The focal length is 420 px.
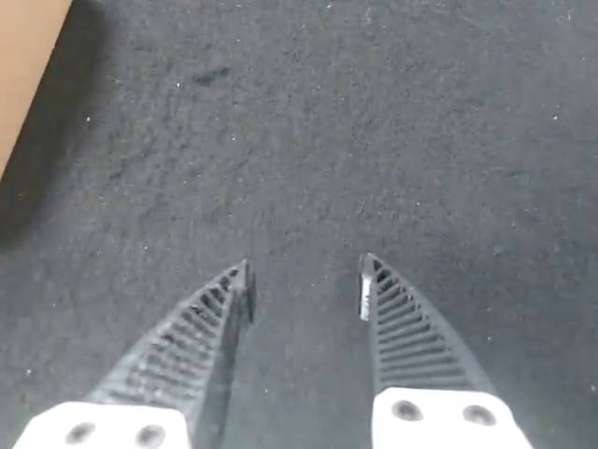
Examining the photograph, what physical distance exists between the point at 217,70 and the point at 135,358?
16.4 cm

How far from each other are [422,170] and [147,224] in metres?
0.130

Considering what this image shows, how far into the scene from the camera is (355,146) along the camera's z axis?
20.1 cm

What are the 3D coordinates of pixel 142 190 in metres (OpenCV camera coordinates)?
(-0.073, -0.014, 0.203)

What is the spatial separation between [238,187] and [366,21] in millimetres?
109

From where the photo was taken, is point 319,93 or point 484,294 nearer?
point 484,294

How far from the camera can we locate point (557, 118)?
7.80 inches

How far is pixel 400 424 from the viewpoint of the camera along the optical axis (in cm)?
7.4

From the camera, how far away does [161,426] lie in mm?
74

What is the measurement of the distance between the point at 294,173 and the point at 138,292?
3.50 inches

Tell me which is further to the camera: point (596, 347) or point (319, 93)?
point (319, 93)

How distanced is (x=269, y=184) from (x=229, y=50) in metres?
0.078

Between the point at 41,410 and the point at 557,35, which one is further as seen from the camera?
the point at 557,35

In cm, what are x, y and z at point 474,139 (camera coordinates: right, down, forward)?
(8.4, -3.7, 19.8)

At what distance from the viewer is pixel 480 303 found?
0.179 meters

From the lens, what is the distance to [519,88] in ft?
0.668

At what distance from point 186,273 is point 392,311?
11.0 cm

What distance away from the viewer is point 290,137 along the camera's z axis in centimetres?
20.5

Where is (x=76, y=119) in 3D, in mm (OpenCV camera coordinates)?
(-111, -51, 216)

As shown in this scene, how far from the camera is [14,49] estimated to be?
0.623 ft

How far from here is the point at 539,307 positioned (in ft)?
0.581
